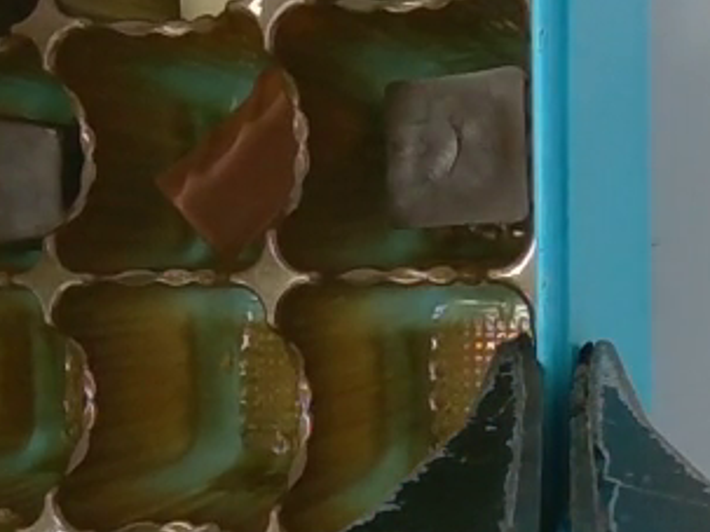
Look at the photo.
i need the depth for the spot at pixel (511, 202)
17 cm
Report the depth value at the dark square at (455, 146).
18 cm
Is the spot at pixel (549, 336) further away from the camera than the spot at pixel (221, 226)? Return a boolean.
false
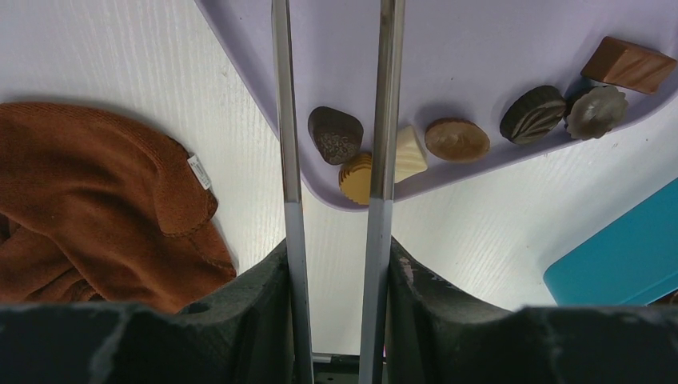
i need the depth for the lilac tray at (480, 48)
18 cm
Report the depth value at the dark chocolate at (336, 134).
19 cm
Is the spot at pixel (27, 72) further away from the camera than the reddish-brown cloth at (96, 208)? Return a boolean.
false
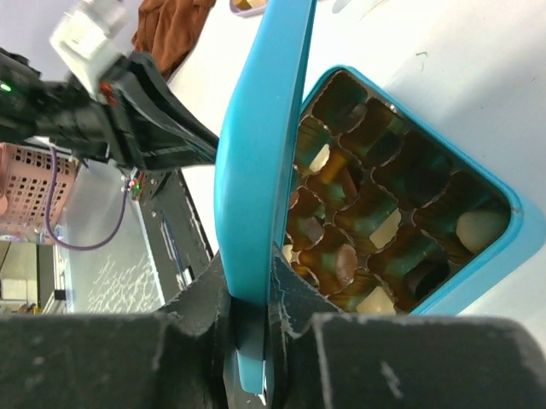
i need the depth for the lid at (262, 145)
7 cm
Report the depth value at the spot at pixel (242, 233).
8 cm
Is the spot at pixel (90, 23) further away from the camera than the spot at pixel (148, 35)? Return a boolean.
false
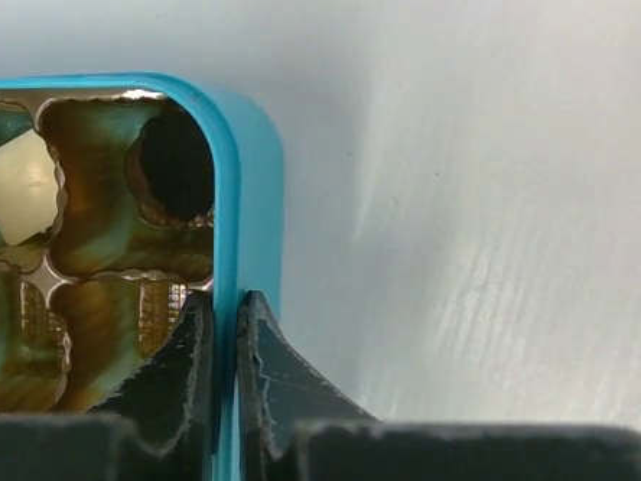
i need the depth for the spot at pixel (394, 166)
18 cm
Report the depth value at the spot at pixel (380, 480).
3 cm
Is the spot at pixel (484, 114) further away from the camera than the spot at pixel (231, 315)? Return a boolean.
true
